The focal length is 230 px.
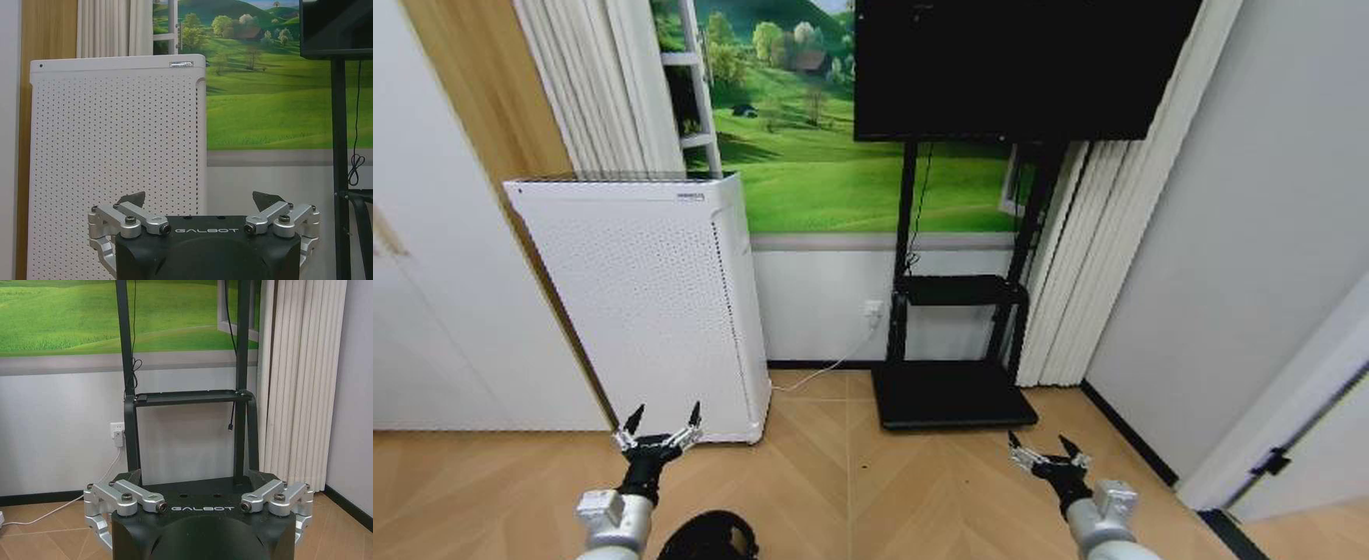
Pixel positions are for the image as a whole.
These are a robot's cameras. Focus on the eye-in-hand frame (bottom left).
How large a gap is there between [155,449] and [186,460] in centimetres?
17.9

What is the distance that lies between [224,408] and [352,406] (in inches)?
22.86

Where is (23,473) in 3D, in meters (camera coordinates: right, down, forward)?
(-0.834, 0.269, 1.178)

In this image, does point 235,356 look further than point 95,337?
Yes

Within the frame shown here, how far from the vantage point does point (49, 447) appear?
45.49 inches

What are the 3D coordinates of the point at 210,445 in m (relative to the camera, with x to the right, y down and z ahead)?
(0.144, 0.132, 1.245)

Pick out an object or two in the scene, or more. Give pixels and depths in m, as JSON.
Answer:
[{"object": "wall socket", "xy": [117, 432], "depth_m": 1.143}, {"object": "stand", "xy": [187, 396], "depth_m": 0.948}]

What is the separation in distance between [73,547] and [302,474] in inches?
44.24

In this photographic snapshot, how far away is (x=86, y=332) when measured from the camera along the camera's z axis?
3.388ft

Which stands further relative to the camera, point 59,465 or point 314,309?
point 59,465

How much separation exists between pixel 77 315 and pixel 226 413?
33.32 inches

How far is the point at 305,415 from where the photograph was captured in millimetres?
1098

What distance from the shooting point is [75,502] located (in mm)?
1224

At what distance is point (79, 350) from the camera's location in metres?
1.050

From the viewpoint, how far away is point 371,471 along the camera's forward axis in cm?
96.6

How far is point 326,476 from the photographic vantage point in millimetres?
1207

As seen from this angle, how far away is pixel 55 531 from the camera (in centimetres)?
102.2
